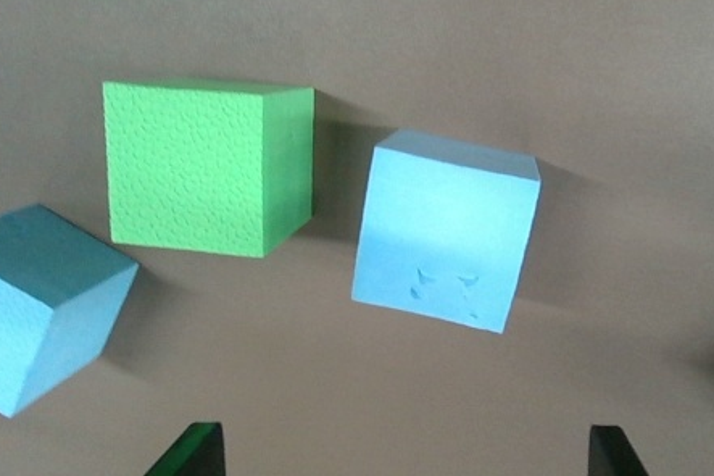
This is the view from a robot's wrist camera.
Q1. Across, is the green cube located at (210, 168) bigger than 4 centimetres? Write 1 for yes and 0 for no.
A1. 1

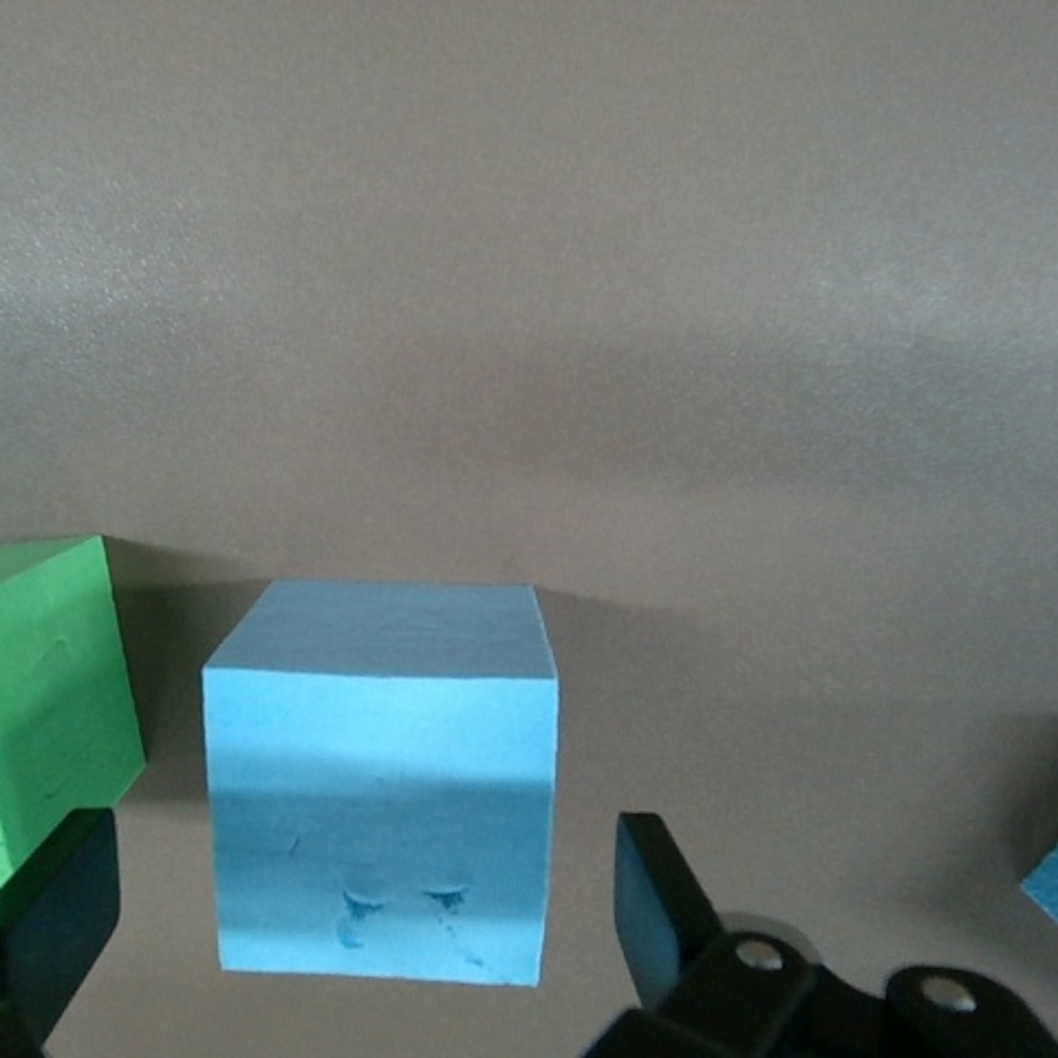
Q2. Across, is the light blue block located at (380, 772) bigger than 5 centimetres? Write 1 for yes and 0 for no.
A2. 1

